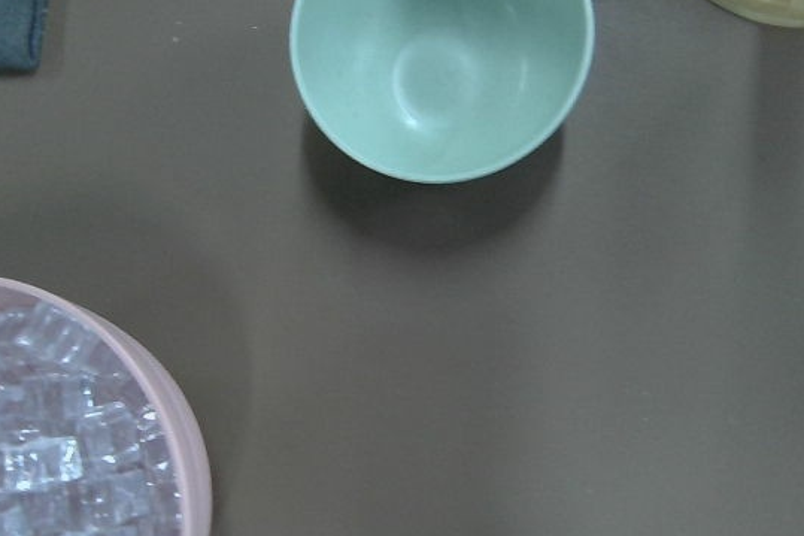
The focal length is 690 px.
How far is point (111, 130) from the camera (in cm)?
38.6
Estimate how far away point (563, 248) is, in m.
0.348
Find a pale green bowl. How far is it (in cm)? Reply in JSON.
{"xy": [445, 29], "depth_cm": 35.9}
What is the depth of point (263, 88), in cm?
37.6
